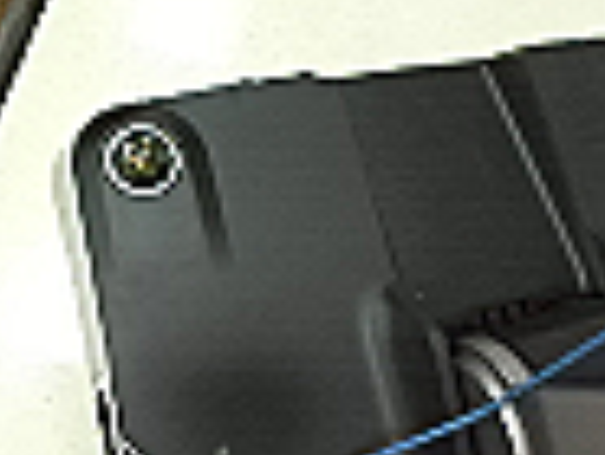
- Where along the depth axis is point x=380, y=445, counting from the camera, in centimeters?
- ~40.2 centimeters
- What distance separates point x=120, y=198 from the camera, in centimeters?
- ~42.1 centimeters
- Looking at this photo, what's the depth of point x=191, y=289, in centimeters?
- ~41.8 centimeters
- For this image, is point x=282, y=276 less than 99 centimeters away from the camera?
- Yes
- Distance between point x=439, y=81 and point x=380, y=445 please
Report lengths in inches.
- ~13.2 inches
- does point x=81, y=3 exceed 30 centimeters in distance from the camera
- Yes
